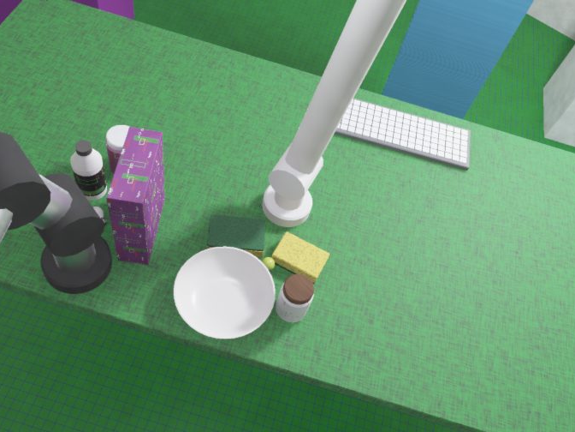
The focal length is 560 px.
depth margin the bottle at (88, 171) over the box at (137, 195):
15.3 centimetres
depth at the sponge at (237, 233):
114.5 centimetres
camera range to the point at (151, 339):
190.7 centimetres
